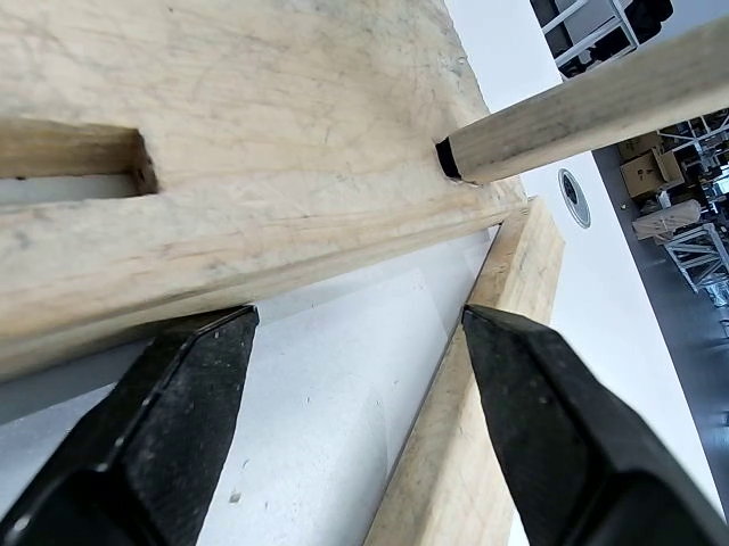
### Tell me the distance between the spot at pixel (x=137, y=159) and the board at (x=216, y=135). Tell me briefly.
Approximately 16 millimetres.

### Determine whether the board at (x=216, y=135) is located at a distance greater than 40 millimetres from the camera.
Yep

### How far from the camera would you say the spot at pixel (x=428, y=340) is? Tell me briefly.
It's 137 millimetres away.

